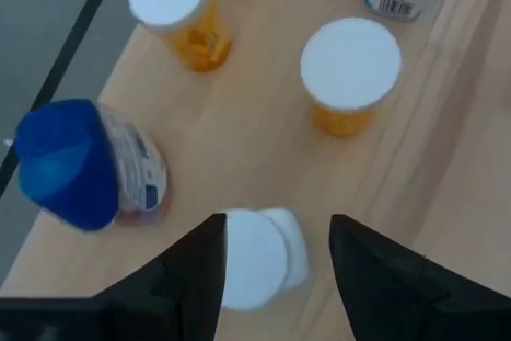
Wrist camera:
Prompt: Is the claim 'the white cap near (350,59) is not on the right side of the photo' correct?
Response: No

Prompt: Would cropping away the left half of the photo leave the white cap near (350,59) in it?
Response: Yes

